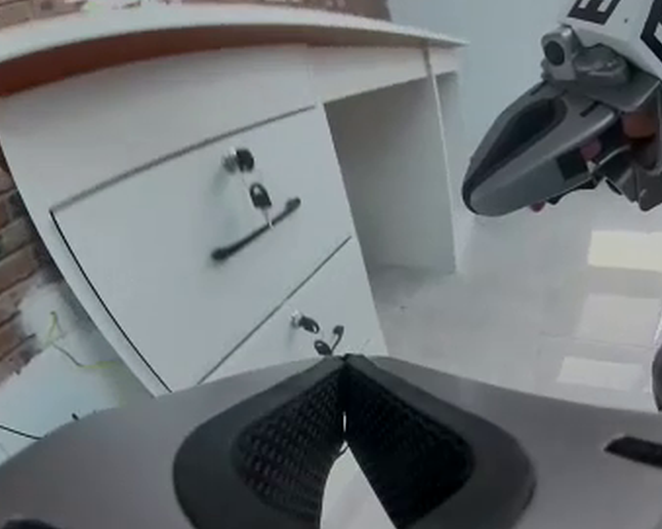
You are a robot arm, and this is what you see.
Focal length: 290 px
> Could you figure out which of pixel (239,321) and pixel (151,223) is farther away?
pixel (239,321)
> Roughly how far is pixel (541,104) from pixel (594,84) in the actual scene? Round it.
4 cm
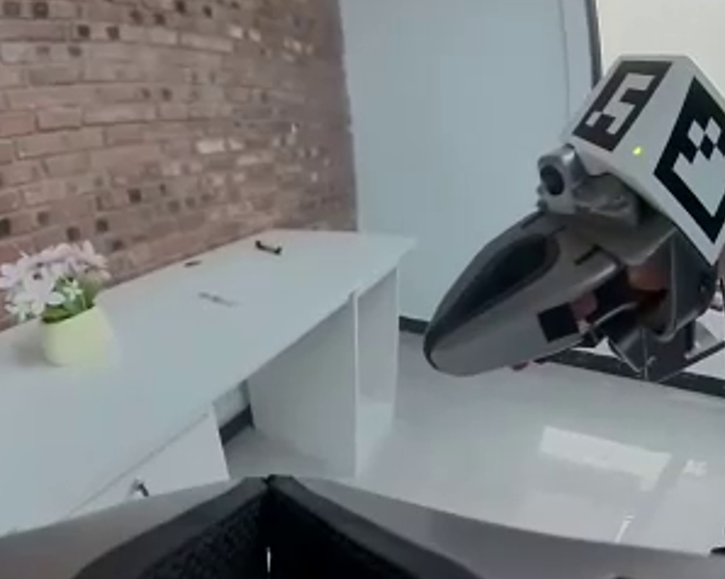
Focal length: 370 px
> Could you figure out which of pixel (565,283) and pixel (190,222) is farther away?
pixel (190,222)
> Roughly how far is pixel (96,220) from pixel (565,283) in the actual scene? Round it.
103 cm
